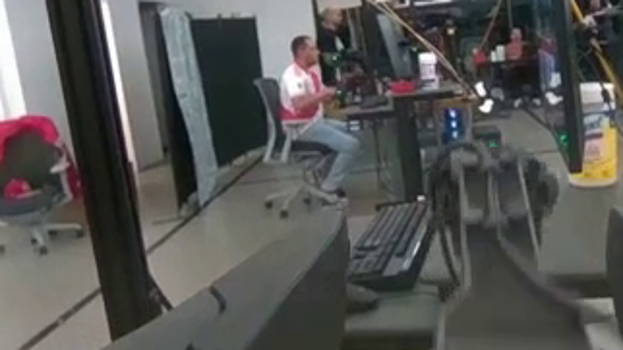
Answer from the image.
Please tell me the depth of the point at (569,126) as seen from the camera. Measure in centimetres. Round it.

94

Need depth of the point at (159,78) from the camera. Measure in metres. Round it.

5.94

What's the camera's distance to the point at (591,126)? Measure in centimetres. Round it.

123

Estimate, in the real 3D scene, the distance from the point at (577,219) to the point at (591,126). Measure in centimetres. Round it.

25

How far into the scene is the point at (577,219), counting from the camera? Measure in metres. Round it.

1.08

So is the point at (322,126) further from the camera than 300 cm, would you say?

Yes.

